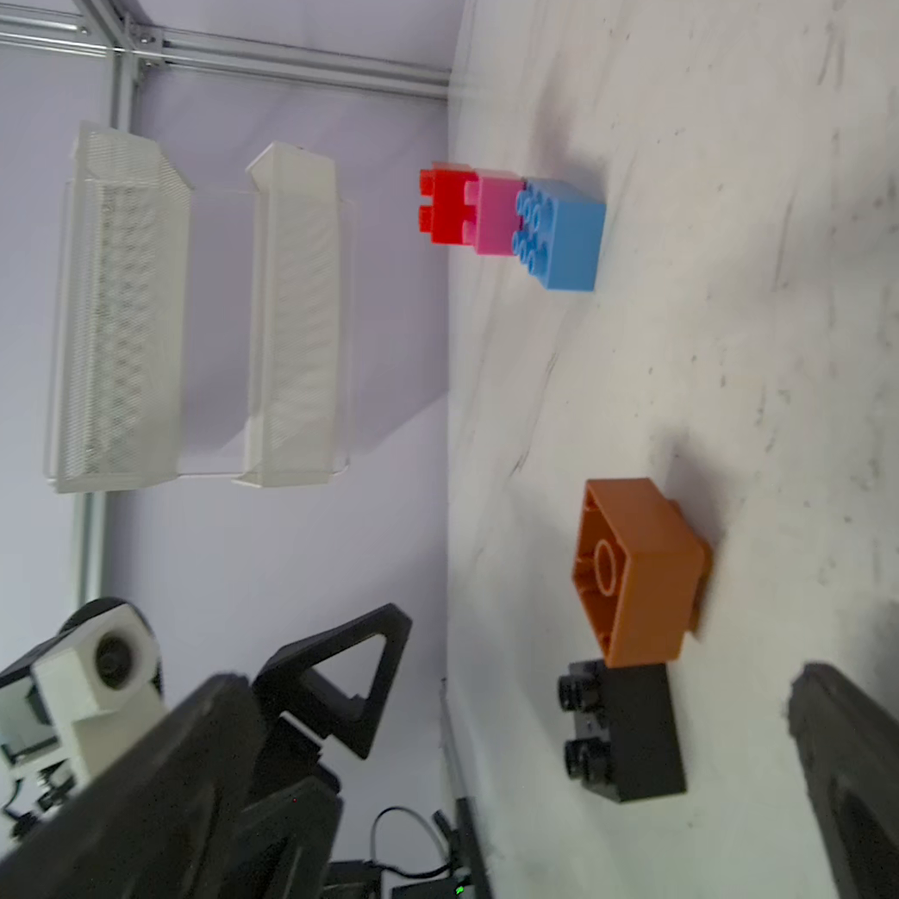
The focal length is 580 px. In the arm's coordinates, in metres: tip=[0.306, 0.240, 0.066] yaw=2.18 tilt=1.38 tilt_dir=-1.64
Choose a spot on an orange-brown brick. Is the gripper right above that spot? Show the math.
Orange-brown brick: pixel (645, 559)
Where the gripper would land: (814, 679)
Gap right in the image ~ -0.031 m
Gap up in the image ~ 0.017 m
Image right, in the arm's axes = (cos(yaw), sin(yaw)) = (cos(2.18), sin(2.18)) = (-0.572, 0.820)
Image up, in the arm's axes = (-sin(yaw), cos(yaw)) = (-0.820, -0.572)
Move = gap right * image right + gap up * image up = -0.031 * (-0.572, 0.820) + 0.017 * (-0.820, -0.572) = (0.004, -0.035) m
Target = tip + move = (0.306, 0.240) + (0.004, -0.035) = (0.310, 0.205) m
Distance to move = sqrt(0.004**2 + (-0.035)**2) = 0.035 m
Lined up (within 0.02 m)? 0.035 >= 0.02, so no
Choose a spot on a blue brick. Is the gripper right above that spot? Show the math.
Blue brick: pixel (558, 236)
Where the gripper would land: (814, 679)
Gap right in the image ~ -0.091 m
Gap up in the image ~ 0.117 m
Image right, in the arm's axes = (cos(yaw), sin(yaw)) = (cos(2.18), sin(2.18)) = (-0.572, 0.820)
Image up, in the arm's axes = (-sin(yaw), cos(yaw)) = (-0.820, -0.572)
Move = gap right * image right + gap up * image up = -0.091 * (-0.572, 0.820) + 0.117 * (-0.820, -0.572) = (-0.044, -0.142) m
Target = tip + move = (0.306, 0.240) + (-0.044, -0.142) = (0.262, 0.098) m
Distance to move = sqrt((-0.044)**2 + (-0.142)**2) = 0.149 m
Lined up (within 0.02 m)? 0.149 >= 0.02, so no
